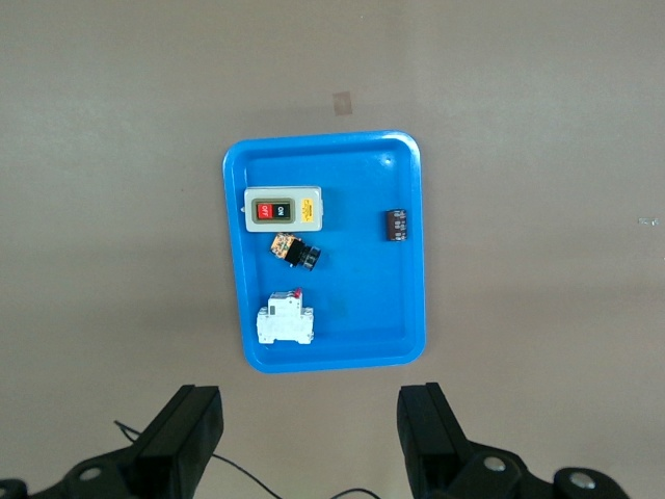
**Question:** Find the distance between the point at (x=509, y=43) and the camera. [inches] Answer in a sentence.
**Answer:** Along the camera's viewing axis, the point at (x=509, y=43) is 20.8 in out.

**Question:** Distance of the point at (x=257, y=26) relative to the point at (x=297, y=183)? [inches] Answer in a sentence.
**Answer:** The direct distance between the point at (x=297, y=183) and the point at (x=257, y=26) works out to 8.2 in.

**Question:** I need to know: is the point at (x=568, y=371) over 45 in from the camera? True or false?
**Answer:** False.

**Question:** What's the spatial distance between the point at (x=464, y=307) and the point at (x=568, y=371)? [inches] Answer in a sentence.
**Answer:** The Euclidean distance from the point at (x=464, y=307) to the point at (x=568, y=371) measures 7.9 in.

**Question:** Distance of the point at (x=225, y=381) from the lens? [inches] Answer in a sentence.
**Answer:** The camera is separated from the point at (x=225, y=381) by 24.4 in.

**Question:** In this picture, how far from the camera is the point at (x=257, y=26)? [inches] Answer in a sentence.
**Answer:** The picture puts the point at (x=257, y=26) at a depth of 20.5 in.

